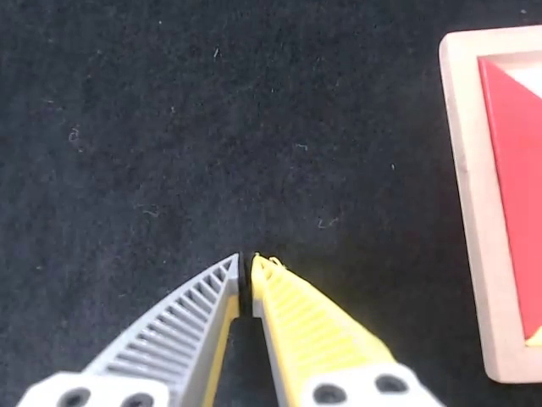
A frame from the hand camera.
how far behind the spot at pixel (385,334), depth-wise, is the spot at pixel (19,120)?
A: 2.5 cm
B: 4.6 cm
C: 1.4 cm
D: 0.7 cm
A
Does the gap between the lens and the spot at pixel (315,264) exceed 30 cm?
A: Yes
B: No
B
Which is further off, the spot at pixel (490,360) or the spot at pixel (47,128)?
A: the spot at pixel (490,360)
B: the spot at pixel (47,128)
B
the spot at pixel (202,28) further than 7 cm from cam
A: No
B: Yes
B
